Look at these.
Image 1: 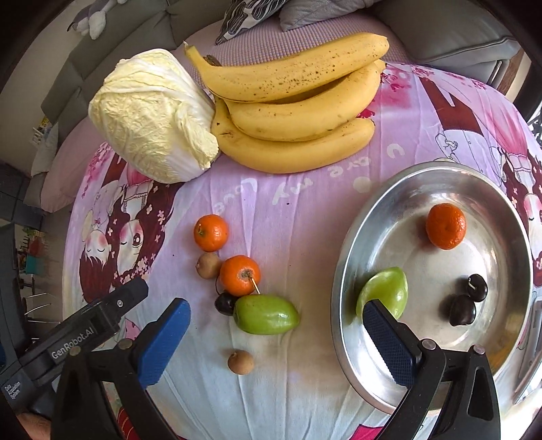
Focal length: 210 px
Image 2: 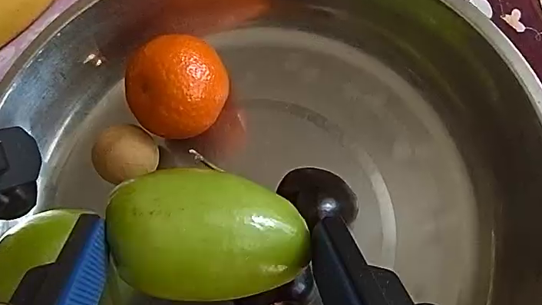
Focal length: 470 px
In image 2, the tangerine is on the left.
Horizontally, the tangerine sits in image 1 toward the right.
